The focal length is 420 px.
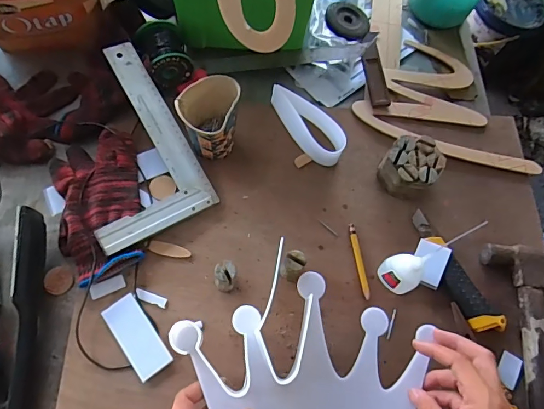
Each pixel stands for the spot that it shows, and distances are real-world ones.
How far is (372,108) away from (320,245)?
227mm

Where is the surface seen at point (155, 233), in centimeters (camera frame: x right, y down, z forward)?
(-14.2, 3.6, 51.5)

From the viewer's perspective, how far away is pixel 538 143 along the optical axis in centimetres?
136.6

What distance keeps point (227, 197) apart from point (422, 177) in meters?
0.248

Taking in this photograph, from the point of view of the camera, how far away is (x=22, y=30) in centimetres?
59.3

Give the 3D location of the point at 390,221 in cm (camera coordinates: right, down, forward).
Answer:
(15.6, 2.2, 55.3)

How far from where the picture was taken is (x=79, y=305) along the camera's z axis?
0.478 meters

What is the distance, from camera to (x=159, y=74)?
595mm

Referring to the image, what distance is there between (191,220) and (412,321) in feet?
0.979

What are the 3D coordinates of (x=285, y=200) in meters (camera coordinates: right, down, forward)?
(0.018, -0.005, 0.555)

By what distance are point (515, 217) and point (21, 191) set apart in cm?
65.7

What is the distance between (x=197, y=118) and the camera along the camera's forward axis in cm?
55.6

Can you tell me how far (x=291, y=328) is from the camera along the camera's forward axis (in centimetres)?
49.1

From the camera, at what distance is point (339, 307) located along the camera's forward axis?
51.0 centimetres

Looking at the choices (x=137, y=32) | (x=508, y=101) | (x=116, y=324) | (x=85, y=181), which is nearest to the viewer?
(x=116, y=324)

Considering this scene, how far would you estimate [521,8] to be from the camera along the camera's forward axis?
4.146 ft

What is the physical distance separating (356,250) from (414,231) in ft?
0.270

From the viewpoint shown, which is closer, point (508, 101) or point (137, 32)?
point (137, 32)

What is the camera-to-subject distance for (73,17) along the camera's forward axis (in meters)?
0.590

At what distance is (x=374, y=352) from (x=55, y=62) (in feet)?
1.970

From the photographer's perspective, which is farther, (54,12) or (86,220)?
(54,12)

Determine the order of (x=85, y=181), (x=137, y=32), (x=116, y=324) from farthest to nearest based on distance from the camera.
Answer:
1. (x=137, y=32)
2. (x=85, y=181)
3. (x=116, y=324)

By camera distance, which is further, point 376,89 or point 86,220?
point 376,89
